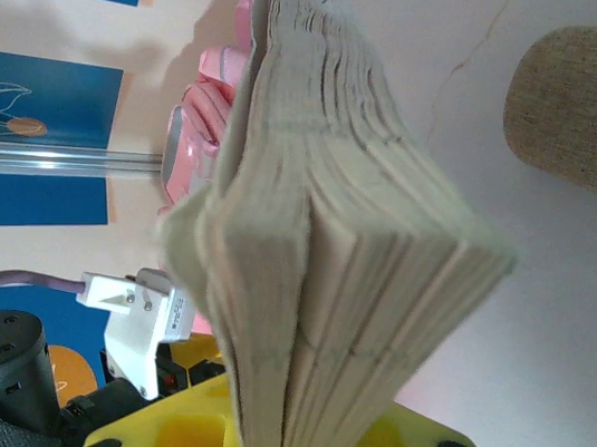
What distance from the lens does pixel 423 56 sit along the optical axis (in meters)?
0.29

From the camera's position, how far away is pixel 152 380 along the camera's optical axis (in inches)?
10.31

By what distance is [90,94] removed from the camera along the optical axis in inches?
25.90

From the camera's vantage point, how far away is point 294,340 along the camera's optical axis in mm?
52

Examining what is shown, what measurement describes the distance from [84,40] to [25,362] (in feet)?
1.61

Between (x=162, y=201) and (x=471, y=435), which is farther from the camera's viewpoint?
(x=162, y=201)

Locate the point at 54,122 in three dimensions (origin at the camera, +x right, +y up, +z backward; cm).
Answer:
(-40.7, 16.9, -70.8)

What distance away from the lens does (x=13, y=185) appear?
0.76m

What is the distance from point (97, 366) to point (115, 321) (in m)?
0.55

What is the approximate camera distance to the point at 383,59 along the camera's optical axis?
0.33m

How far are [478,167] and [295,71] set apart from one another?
210 millimetres

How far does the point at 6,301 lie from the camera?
2.290 ft

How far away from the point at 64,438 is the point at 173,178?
374 millimetres

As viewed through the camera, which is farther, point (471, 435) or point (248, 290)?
point (471, 435)

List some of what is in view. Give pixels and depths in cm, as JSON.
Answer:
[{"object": "pink bag", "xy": [214, 90], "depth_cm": 47.4}, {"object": "book", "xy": [343, 224], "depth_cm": 4.9}]

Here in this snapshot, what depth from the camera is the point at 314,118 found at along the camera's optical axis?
6.5 centimetres

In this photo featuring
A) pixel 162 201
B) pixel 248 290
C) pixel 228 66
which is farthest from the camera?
pixel 162 201

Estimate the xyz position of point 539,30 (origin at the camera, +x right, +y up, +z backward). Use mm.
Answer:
(119, 95, -225)
